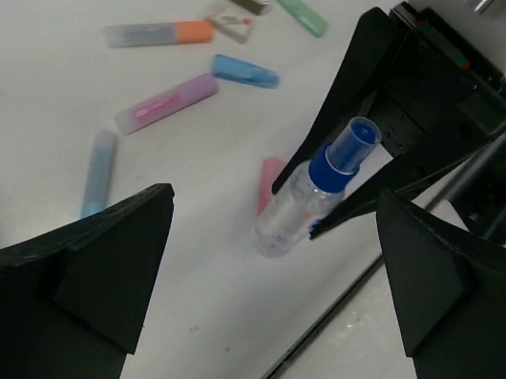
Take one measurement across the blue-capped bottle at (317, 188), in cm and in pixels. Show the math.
True span: about 3.0 cm
Endpoints: (296, 168), (335, 206)
Apparent span = sqrt((335 - 296)^2 + (206 - 168)^2) = 54 px
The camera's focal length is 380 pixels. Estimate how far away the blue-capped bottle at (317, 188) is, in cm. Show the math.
Distance = focal length * true span / apparent span = 380 * 3.0 / 54 = 21.1 cm
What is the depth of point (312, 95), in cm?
49.6
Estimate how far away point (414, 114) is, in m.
0.206
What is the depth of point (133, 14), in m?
0.425
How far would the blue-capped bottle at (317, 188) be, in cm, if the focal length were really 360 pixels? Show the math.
Distance = focal length * true span / apparent span = 360 * 3.0 / 54 = 20.0 cm
